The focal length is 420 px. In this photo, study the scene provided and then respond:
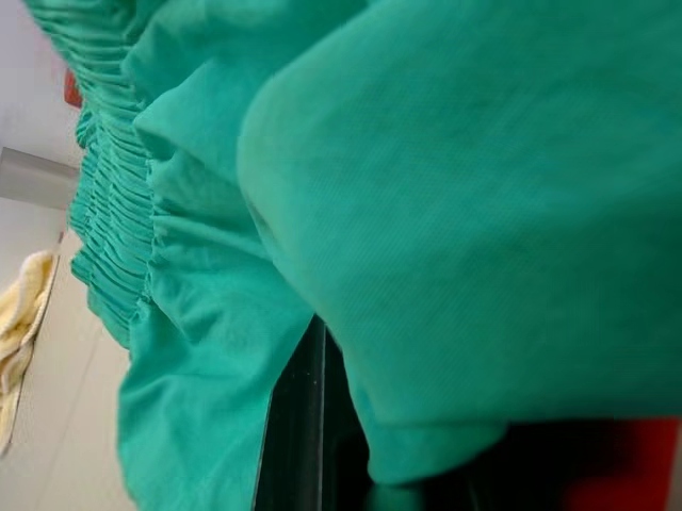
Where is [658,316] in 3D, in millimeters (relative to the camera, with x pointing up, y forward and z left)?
(-8, 53, -41)

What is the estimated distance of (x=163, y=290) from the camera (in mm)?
116

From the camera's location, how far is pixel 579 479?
0.06m

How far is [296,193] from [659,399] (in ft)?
0.18

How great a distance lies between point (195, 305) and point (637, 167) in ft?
0.33

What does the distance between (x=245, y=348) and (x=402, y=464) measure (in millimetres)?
53

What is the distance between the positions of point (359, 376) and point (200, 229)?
0.07 m

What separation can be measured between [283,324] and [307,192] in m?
0.05

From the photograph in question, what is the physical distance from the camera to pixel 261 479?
0.189 ft

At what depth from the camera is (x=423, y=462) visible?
0.06m

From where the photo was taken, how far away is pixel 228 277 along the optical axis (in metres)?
0.11

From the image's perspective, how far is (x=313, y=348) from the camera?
6.9 cm

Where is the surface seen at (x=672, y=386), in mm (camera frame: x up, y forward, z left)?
(-18, 54, -44)

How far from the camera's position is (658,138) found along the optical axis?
0.05 m

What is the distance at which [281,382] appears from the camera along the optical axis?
0.223 ft

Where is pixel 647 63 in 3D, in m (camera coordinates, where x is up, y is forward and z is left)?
(0.025, 0.054, -0.040)

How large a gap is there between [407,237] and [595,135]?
30 mm

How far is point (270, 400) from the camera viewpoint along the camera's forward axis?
6.7cm
